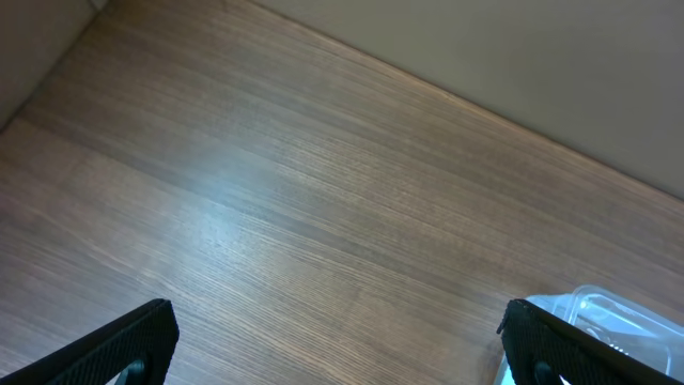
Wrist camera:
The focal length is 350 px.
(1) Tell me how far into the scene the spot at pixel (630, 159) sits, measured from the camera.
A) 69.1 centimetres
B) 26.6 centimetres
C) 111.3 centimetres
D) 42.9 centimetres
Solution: D)
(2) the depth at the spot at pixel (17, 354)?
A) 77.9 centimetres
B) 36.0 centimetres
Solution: B)
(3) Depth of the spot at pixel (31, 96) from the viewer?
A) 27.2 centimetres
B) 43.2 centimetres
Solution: B)
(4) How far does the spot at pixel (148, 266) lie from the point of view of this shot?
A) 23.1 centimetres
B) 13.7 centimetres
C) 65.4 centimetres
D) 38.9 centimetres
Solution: D)
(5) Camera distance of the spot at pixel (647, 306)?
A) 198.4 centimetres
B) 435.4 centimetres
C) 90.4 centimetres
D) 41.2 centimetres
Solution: D)
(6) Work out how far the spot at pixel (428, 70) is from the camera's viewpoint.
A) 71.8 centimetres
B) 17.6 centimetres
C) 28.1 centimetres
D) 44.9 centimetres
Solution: D)
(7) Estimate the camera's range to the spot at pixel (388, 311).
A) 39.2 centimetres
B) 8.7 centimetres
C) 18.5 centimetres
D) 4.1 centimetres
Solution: A)
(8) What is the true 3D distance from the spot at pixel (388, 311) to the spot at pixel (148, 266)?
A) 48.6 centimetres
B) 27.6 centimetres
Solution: B)
